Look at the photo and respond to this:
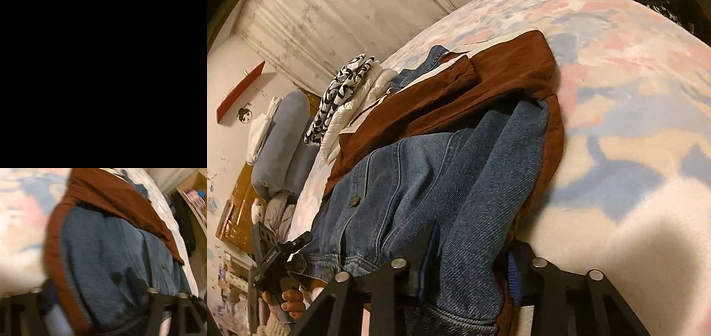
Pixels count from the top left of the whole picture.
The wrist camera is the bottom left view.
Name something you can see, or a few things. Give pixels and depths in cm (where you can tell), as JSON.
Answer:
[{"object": "rust-brown garment", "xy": [107, 188]}, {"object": "blue denim jacket", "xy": [107, 247], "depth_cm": 14.4}]

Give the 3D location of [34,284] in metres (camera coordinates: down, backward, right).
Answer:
(0.036, -0.095, -0.070)

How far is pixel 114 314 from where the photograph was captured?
97mm

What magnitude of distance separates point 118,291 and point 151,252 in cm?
11.0

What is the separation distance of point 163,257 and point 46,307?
0.814 feet

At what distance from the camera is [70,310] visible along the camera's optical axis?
0.296 ft

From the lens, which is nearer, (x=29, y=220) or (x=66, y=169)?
(x=29, y=220)

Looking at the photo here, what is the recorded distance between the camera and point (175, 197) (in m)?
1.137

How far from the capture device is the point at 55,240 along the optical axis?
4.46 inches

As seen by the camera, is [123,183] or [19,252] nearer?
[19,252]

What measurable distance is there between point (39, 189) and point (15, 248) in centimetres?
10.4

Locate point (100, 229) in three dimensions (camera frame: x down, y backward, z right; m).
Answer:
(-0.031, -0.154, -0.004)

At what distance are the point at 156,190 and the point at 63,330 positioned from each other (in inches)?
47.37

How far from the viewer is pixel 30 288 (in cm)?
9.1

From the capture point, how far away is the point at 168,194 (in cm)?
128.2

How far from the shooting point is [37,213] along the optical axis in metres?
0.122

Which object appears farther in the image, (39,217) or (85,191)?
(85,191)

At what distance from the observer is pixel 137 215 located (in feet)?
0.736
